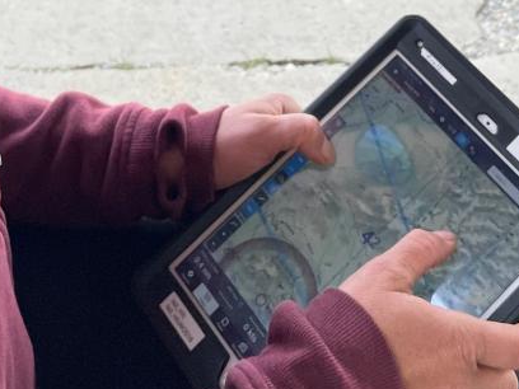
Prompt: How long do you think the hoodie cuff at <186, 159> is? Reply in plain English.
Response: Lengthwise, the hoodie cuff at <186, 159> comes in at around 0.11 m.

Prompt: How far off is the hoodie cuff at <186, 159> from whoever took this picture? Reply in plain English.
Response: The hoodie cuff at <186, 159> has a depth from the camera of 1.50 m.

